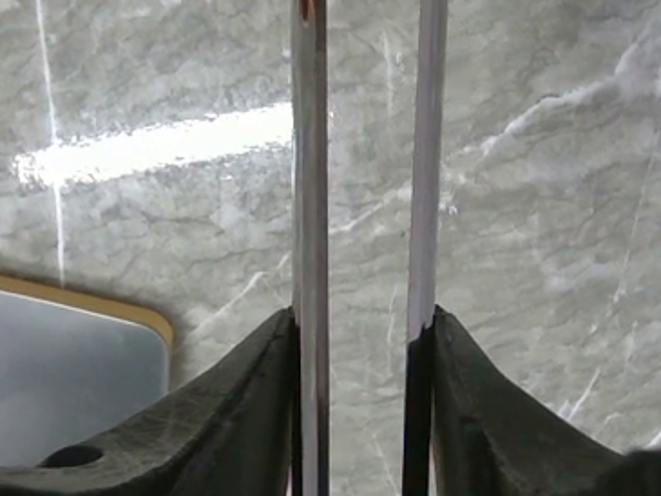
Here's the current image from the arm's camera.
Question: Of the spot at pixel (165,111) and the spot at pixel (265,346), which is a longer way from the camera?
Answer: the spot at pixel (165,111)

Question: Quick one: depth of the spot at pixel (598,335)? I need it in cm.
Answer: 29.3 cm

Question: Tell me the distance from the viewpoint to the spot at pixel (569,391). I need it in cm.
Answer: 31.1 cm

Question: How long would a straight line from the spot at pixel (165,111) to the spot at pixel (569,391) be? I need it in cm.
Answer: 20.7 cm

